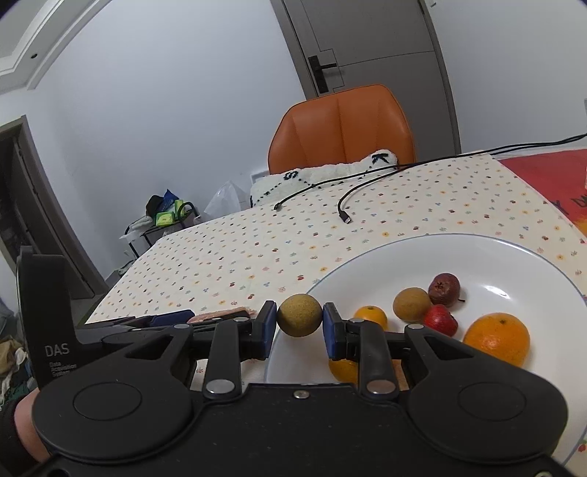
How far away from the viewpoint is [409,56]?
4.072 ft

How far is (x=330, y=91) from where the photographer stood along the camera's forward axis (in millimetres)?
1421

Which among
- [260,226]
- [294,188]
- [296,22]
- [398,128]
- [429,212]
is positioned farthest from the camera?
[296,22]

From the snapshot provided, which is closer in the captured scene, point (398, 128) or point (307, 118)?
point (398, 128)

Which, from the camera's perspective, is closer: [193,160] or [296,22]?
[296,22]

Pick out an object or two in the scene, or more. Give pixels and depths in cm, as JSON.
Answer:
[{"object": "brown round fruit", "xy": [410, 303], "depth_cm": 17.1}, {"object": "small round yellow-brown fruit", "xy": [299, 314], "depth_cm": 12.6}, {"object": "white plate", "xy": [514, 257], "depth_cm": 15.5}]

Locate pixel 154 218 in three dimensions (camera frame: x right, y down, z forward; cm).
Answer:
(-107.3, -17.1, 178.2)

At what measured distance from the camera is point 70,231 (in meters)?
1.955

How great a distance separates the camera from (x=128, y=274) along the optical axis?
45.9cm

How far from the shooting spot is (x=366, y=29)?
1.187m

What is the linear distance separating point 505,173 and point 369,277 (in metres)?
0.309

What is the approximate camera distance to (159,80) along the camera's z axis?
142.2 centimetres

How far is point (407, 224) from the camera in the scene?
11.88 inches

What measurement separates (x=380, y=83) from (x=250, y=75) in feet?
2.539

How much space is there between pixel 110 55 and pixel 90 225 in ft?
5.286

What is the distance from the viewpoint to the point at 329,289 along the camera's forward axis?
20.2cm

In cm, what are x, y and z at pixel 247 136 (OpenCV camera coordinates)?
(-34.6, -66.7, 161.7)

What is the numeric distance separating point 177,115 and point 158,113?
0.162 m
